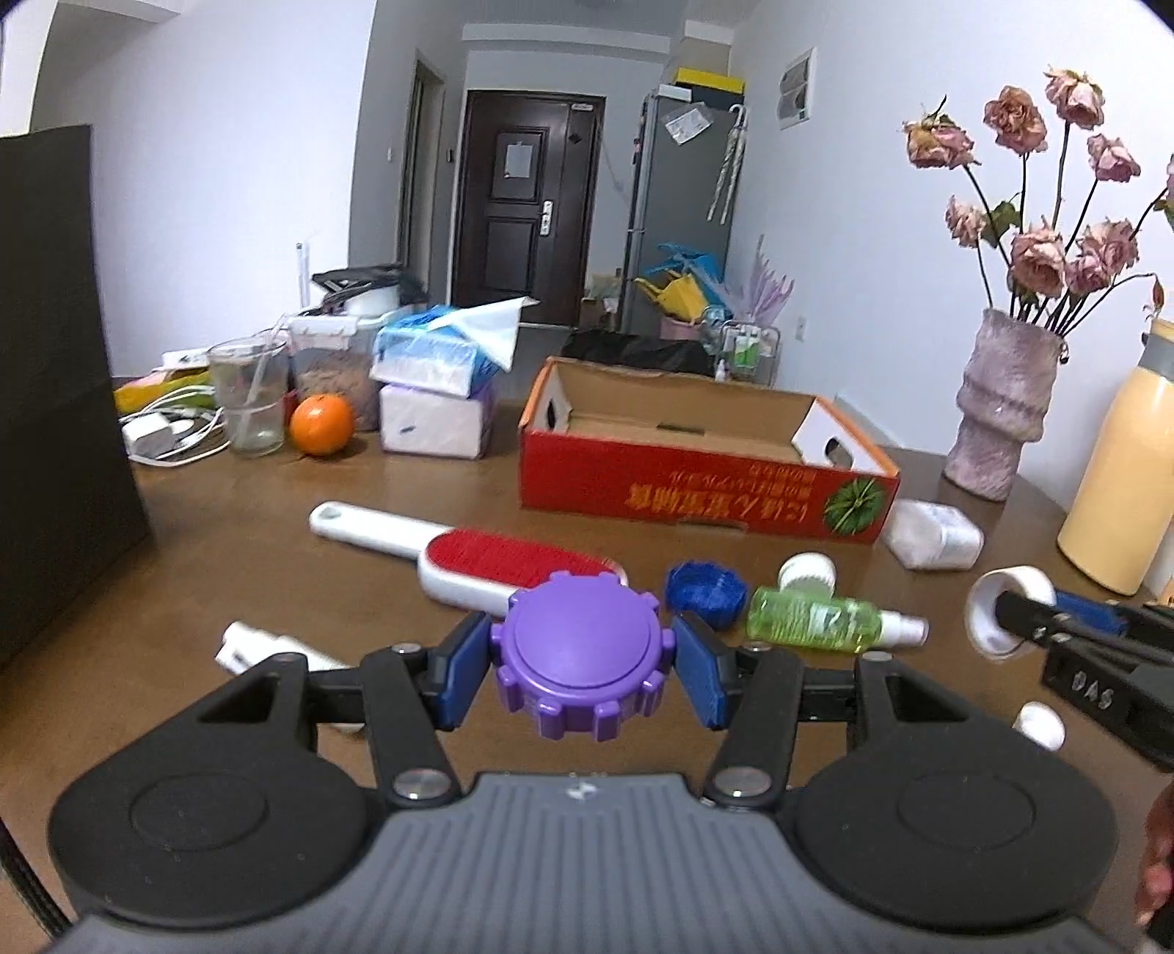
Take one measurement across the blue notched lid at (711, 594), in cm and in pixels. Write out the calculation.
Actual size: about 5.4 cm
Edges: (666, 576), (744, 607)
Size in the image = sqrt((744 - 666)^2 + (607 - 576)^2) = 84 px
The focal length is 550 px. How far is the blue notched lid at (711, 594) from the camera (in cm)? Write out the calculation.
Depth = focal length * actual size / size in the image = 550 * 5.4 / 84 = 35.4 cm
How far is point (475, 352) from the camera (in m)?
0.47
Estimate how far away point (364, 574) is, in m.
0.34
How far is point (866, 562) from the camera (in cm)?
42.4
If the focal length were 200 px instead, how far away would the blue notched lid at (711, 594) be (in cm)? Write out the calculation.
Depth = focal length * actual size / size in the image = 200 * 5.4 / 84 = 12.9 cm
